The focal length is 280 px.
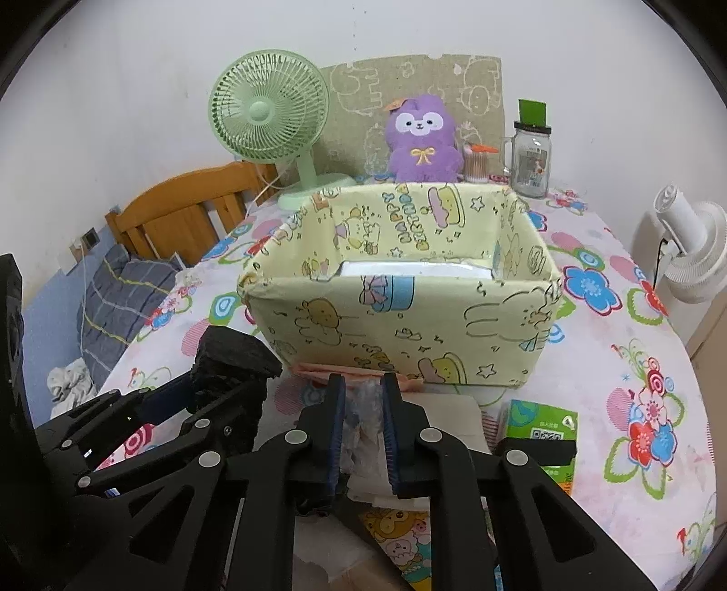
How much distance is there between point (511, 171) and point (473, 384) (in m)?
0.441

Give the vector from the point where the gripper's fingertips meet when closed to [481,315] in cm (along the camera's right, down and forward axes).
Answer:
(6.1, -3.4, 0.7)

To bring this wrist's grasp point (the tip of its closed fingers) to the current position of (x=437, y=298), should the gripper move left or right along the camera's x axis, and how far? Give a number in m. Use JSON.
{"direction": "right", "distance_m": 0.036}

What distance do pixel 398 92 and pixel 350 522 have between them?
2.206 ft

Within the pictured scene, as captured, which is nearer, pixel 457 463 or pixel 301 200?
pixel 457 463

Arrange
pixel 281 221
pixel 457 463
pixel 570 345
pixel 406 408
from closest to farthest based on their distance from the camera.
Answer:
pixel 457 463 → pixel 406 408 → pixel 570 345 → pixel 281 221

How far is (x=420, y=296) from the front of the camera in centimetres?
13.7

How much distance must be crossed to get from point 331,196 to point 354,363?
0.169 m

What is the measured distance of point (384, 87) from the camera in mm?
452

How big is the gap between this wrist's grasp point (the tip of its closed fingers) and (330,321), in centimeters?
5.0

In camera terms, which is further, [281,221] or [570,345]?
[281,221]

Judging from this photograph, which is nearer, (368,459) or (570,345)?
(368,459)

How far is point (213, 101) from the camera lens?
0.328 m

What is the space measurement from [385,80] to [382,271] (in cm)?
47.0

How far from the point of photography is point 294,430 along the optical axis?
0.262 ft

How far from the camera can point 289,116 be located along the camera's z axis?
35.2 centimetres

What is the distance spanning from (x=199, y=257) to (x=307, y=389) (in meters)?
0.904

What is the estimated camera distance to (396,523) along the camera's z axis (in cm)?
11.3

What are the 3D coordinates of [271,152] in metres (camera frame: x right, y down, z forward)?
(-0.155, -0.274, 0.409)

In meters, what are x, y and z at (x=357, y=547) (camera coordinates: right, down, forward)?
(-0.002, 0.140, 0.123)

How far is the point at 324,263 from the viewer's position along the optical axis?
0.898ft

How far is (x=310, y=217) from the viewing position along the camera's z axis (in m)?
0.249

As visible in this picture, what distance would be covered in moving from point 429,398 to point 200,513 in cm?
15.3

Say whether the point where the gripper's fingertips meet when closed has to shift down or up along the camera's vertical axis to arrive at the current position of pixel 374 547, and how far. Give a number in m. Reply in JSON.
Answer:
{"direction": "down", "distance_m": 0.097}

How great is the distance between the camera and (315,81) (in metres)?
0.322

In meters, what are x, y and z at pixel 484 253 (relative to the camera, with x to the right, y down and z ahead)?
(0.126, -0.059, 0.262)

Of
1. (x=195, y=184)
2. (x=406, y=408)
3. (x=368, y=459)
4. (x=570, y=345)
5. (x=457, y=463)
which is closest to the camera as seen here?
(x=457, y=463)
